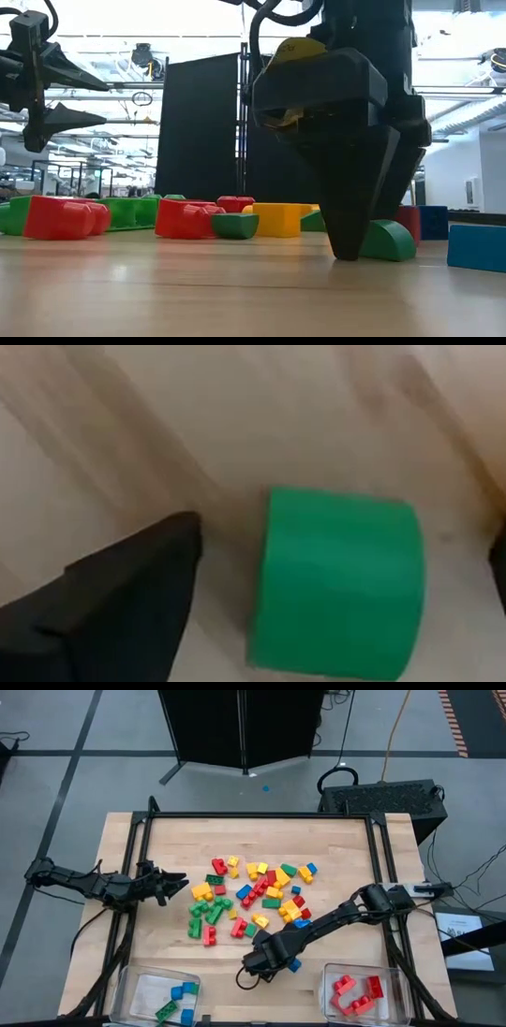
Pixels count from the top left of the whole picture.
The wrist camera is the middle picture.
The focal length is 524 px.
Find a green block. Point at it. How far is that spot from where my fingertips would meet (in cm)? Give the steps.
Where the fingertips would meet: at (349, 530), depth: about 10.9 cm
Green block: at (339, 582), depth: about 8.9 cm
Forward = object depth - fingertip depth = 8.9 - 10.9 = -2.0 cm
Right of the fingertips: about -0.4 cm
Down from the fingertips: about 0.6 cm
Distance = sqrt(forward^2 + right^2 + down^2) = sqrt((-2.0)^2 + (-0.4)^2 + 0.6^2) = 2.1 cm
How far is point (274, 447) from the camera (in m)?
0.101
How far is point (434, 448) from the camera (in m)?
0.105
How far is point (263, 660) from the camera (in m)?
0.094
